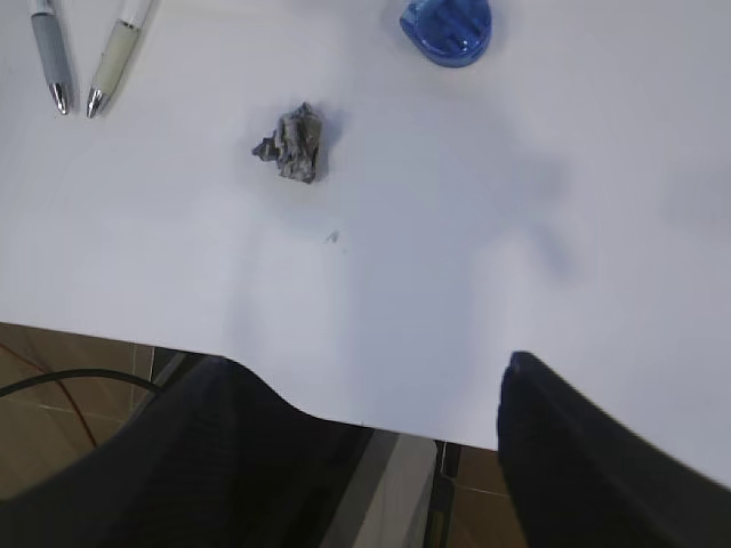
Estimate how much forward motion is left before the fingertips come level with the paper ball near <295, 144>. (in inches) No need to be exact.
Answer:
Looks like 7in.
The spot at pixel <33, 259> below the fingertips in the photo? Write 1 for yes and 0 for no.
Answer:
0.
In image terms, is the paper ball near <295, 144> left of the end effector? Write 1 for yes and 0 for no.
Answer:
1
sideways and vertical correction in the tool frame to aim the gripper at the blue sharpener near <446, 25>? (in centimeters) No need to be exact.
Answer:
Shift 4cm right and 6cm up.
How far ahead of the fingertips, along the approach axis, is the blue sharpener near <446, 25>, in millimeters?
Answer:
Roughly 182mm ahead of the tips.
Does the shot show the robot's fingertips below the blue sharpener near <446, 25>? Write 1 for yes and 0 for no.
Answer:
1.
